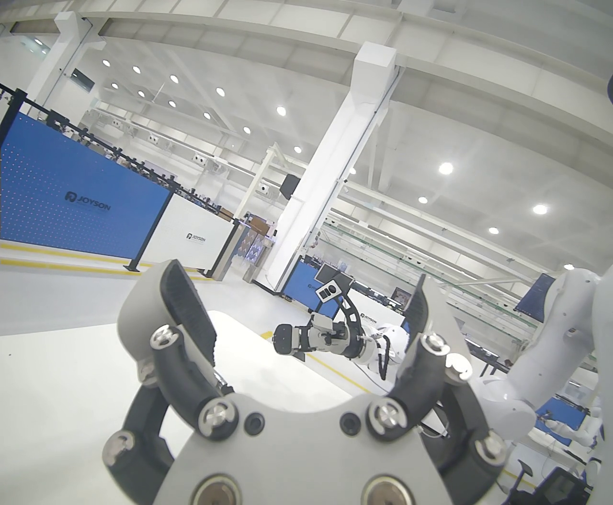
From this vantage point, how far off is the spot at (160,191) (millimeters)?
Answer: 2536 mm
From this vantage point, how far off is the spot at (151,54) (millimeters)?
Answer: 5175 mm
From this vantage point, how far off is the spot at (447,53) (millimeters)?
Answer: 3246 mm
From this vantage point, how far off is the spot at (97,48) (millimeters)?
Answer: 5263 mm
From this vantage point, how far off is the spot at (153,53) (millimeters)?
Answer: 5103 mm
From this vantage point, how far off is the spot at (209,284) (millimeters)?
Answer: 3498 mm
